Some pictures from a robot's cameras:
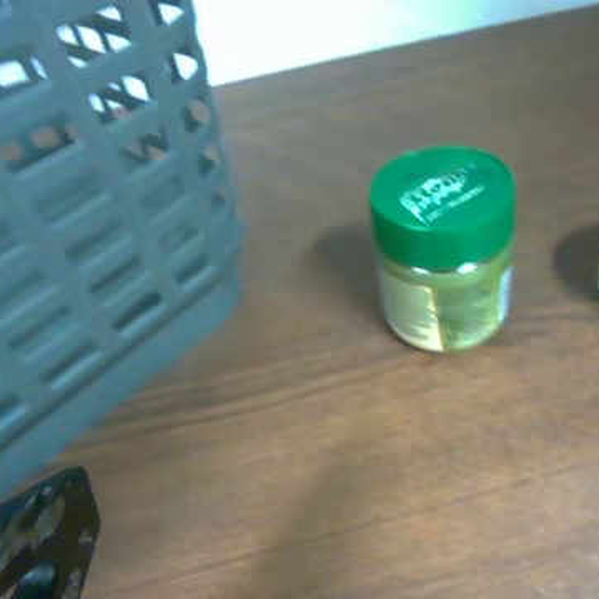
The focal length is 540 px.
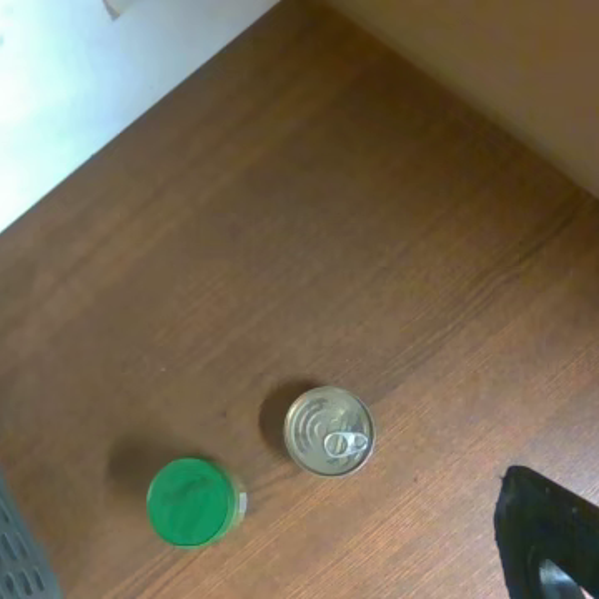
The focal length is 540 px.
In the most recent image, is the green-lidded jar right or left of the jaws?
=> left
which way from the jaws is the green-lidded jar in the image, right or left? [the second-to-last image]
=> right
